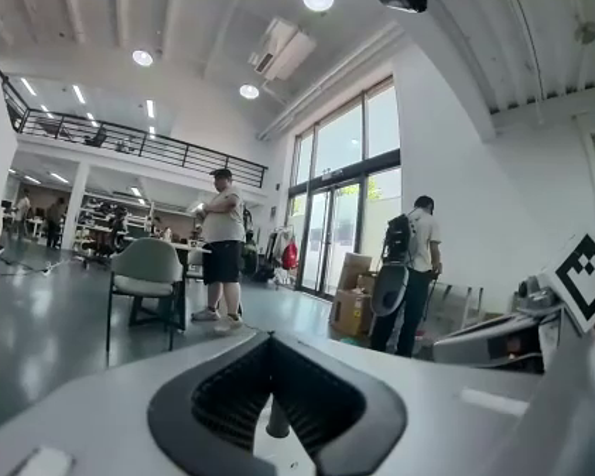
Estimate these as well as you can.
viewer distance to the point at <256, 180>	6.80 meters.
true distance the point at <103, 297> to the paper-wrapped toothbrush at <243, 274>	Not in the image.
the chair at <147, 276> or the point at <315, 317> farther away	The point at <315, 317>.
